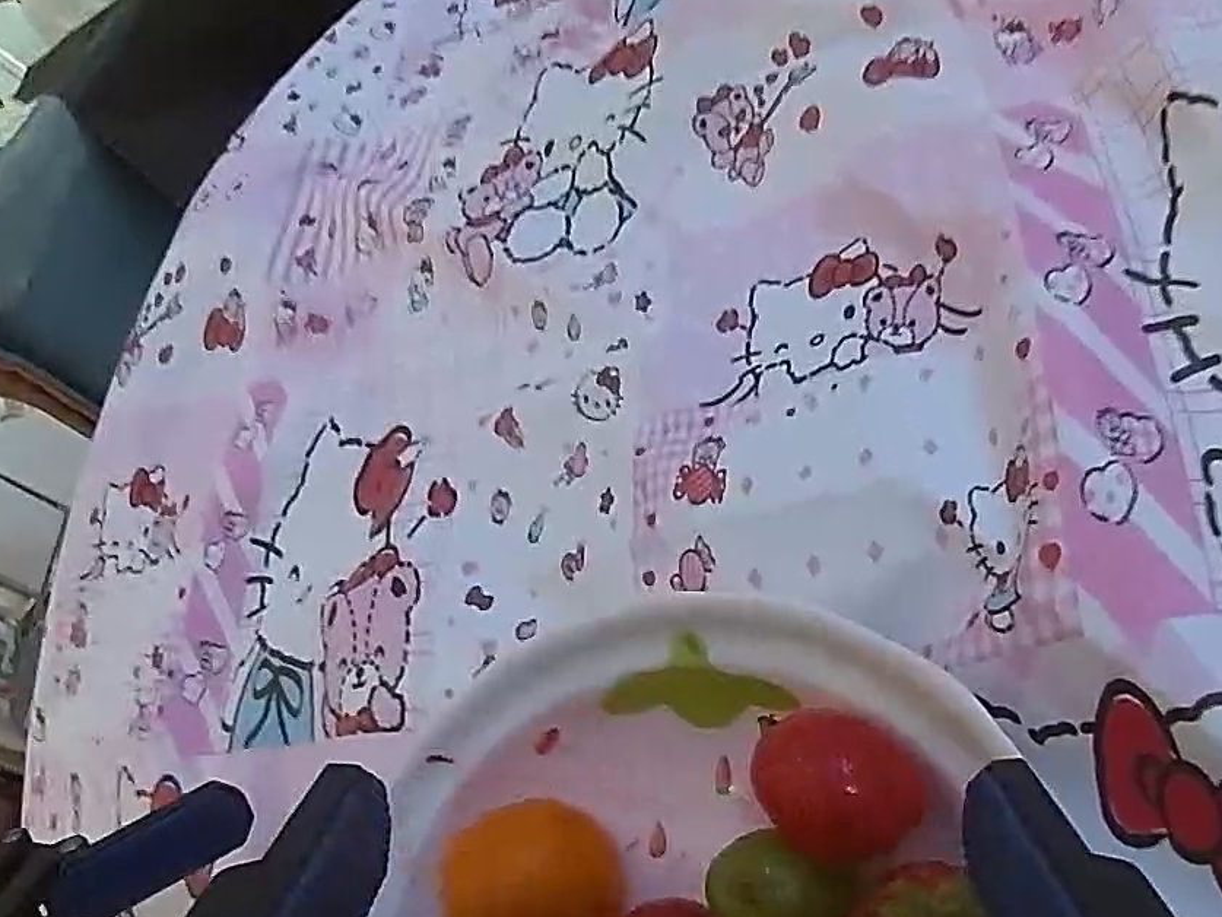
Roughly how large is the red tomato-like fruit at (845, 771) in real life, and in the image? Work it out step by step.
True size ≈ 2.9 cm
Edges: (782, 835), (887, 730)
Size in pixels = sqrt((887 - 782)^2 + (835 - 730)^2) = 148 px
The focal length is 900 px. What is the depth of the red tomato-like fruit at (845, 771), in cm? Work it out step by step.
Depth = focal length * true size / size in pixels = 900 * 2.9 / 148 = 17.6 cm
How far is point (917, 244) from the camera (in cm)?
22.6
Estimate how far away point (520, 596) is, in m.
0.254
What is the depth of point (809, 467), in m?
0.213
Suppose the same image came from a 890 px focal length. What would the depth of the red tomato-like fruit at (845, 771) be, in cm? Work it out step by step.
Depth = focal length * true size / size in pixels = 890 * 2.9 / 148 = 17.4 cm
